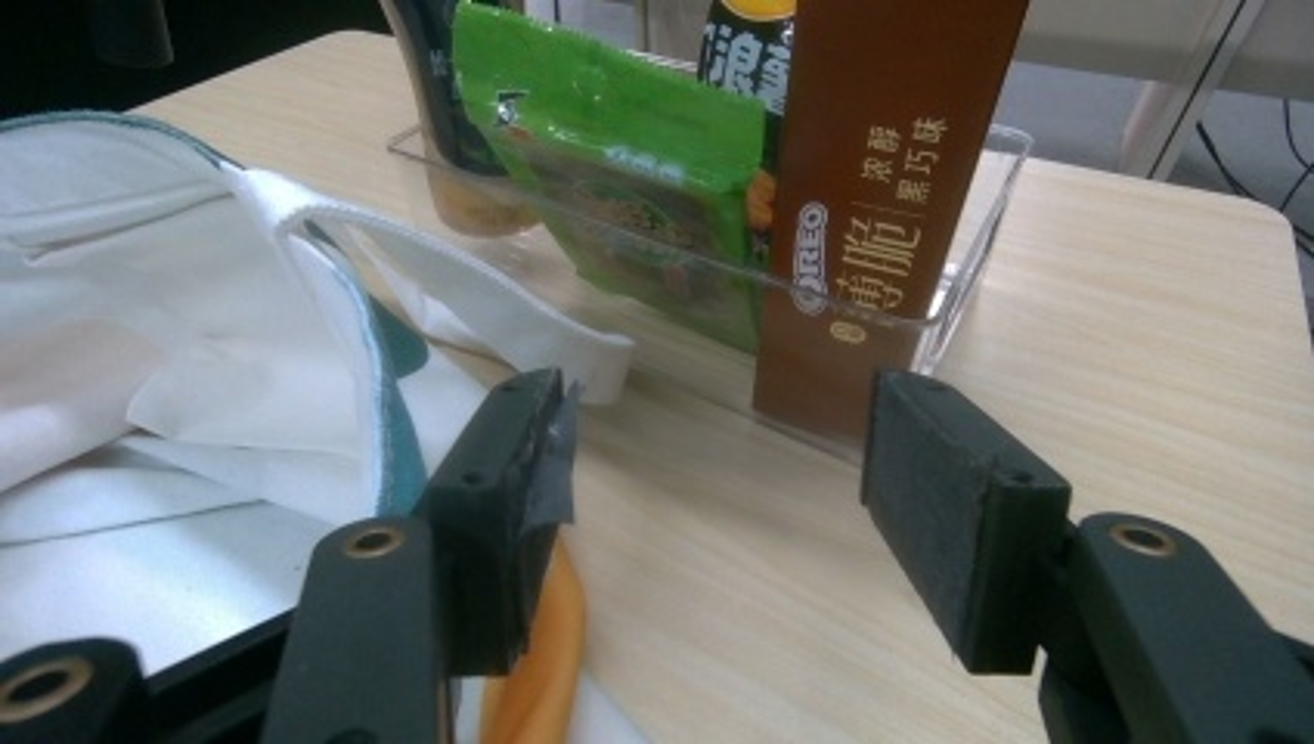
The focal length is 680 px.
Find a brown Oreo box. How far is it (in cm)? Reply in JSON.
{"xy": [900, 60], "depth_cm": 16.6}
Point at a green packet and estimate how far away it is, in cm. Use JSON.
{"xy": [627, 144], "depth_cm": 20.3}
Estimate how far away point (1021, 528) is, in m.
0.071
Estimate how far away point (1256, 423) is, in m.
0.278
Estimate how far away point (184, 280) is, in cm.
26.2
